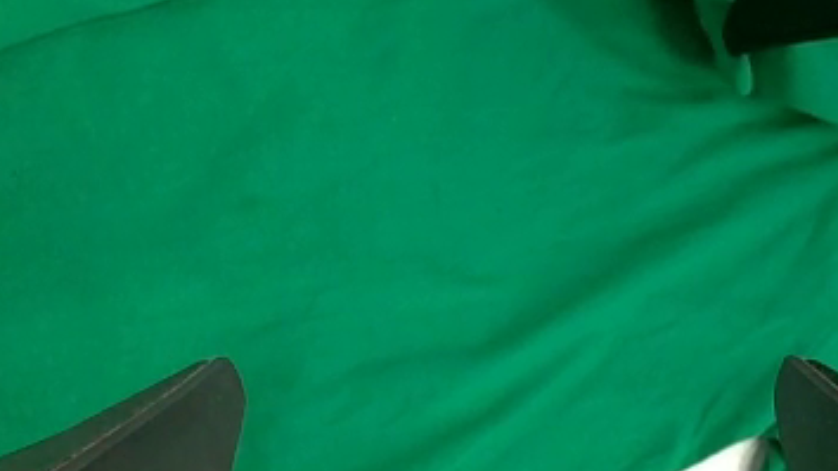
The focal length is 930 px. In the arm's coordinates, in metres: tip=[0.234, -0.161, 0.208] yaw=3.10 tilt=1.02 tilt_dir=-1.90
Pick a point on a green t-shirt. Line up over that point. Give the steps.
Green t-shirt: pixel (323, 76)
Spot straight below the gripper: (276, 356)
Error right in the picture ≈ 0.014 m
Error up in the picture ≈ 0.102 m
Picture right, in the arm's axes = (cos(yaw), sin(yaw)) = (cos(3.10), sin(3.10)) = (-0.999, 0.042)
Picture up, in the arm's axes = (-sin(yaw), cos(yaw)) = (-0.042, -0.999)
Move = error right × picture right + error up × picture up = 0.014 × (-0.999, 0.042) + 0.102 × (-0.042, -0.999) = (-0.018, -0.101) m
Goal = tip + move = (0.234, -0.161) + (-0.018, -0.101) = (0.216, -0.262) m
Distance to move = √((-0.018)² + (-0.101)²) = 0.103 m
Lined up before the move (within 0.02 m)? 0.103 ≥ 0.02, so no
